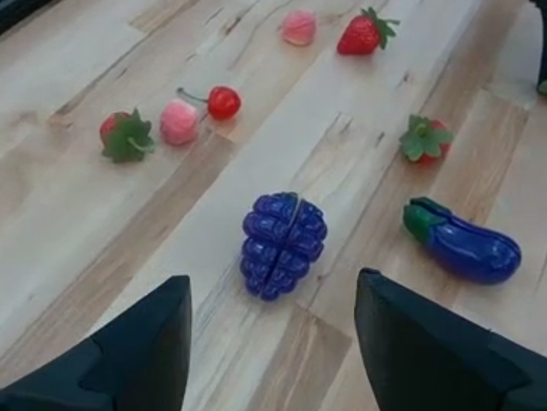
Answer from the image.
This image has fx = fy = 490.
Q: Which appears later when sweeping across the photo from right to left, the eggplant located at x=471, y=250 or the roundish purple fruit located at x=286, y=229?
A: the roundish purple fruit
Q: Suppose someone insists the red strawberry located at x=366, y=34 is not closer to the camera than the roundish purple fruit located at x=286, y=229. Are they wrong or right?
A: right
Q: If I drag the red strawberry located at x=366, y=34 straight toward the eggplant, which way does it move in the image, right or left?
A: right
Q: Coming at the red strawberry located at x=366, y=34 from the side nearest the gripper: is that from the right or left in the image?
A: left
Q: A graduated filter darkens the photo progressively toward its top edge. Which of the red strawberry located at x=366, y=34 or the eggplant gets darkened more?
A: the red strawberry
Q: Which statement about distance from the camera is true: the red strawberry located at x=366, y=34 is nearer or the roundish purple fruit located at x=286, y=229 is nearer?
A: the roundish purple fruit is nearer
